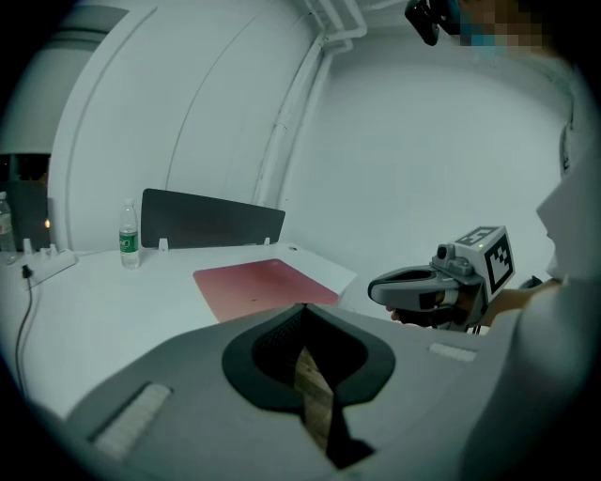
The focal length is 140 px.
Depth-wise, how much farther is the point at 331,244 than the point at 385,183? Approx. 8.9 inches
Find the red mat. Give the pixel, then the depth in inches. 264,287, 19.8 inches
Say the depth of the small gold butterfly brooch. I don't see a small gold butterfly brooch.
Give the depth of the point at 332,181 relative to the camera. Approx. 38.6 inches
